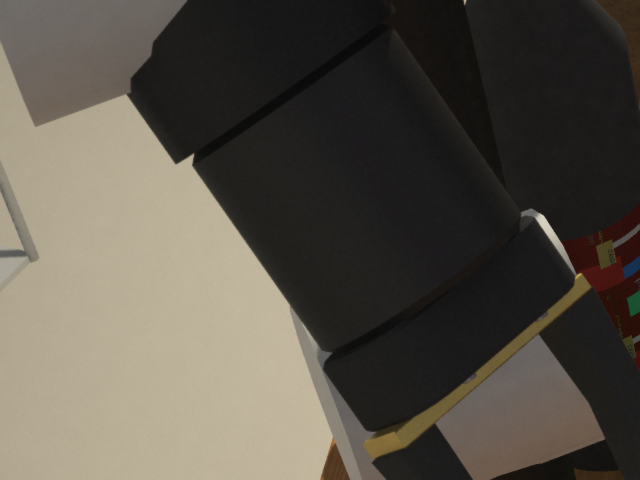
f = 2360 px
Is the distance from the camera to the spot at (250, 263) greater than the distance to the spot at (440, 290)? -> Yes.
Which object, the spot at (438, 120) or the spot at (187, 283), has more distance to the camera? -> The spot at (187, 283).
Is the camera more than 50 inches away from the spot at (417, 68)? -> No.
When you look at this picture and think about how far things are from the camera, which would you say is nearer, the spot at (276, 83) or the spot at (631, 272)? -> The spot at (276, 83).
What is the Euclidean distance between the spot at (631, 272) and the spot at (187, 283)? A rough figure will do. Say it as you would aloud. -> Fifty-eight inches.
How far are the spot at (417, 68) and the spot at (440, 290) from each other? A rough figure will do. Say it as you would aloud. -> Three inches.
